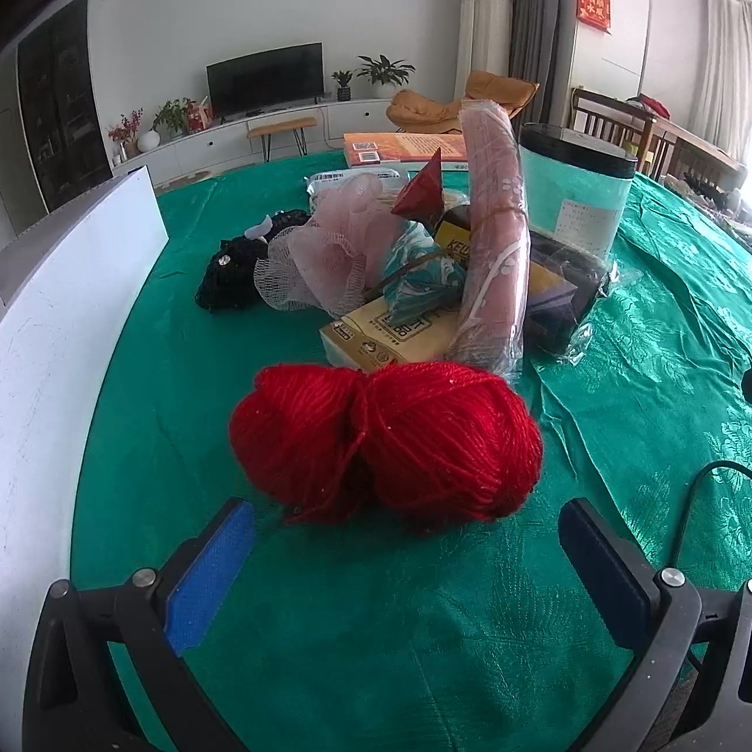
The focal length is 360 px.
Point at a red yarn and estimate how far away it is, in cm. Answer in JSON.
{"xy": [441, 442], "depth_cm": 10.6}
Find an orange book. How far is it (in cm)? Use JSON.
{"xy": [364, 150], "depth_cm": 41.0}
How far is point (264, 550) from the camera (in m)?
0.13
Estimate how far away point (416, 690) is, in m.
0.10
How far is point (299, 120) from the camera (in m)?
1.89
